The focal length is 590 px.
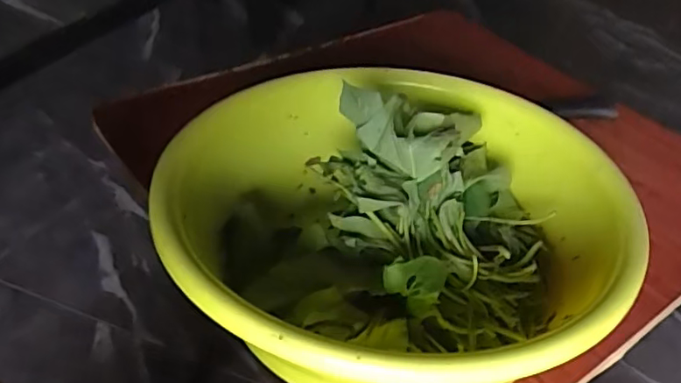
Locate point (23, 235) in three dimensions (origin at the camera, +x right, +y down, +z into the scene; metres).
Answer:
(-0.682, 0.098, 1.363)

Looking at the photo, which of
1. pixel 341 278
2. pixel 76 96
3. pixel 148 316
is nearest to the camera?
pixel 341 278

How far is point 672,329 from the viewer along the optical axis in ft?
3.366

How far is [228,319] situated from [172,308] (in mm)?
972

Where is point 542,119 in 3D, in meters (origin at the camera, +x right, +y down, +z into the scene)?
(0.182, -0.065, 0.521)

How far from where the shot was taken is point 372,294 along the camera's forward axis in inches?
17.60

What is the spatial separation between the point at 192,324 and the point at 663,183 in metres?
0.919

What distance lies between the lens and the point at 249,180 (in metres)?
0.545

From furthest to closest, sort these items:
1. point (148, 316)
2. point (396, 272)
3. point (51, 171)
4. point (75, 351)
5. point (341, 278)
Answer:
1. point (51, 171)
2. point (148, 316)
3. point (75, 351)
4. point (341, 278)
5. point (396, 272)

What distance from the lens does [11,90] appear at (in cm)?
178.7

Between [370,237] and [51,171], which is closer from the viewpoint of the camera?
[370,237]

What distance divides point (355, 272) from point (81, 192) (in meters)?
1.167

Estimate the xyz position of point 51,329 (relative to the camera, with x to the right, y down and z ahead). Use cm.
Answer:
(-51.6, 25.0, 111.5)

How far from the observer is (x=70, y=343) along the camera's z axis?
1.090 metres

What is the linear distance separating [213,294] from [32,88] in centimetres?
166.7

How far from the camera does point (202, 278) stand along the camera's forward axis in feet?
1.151

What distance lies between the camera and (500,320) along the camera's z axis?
0.429 meters

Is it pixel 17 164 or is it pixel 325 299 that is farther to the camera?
pixel 17 164

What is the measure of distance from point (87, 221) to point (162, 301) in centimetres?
27.8

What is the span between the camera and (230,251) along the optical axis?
476mm

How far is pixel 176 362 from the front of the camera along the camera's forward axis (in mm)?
1042

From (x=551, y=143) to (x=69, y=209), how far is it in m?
1.220

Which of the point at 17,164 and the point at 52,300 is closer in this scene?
the point at 52,300
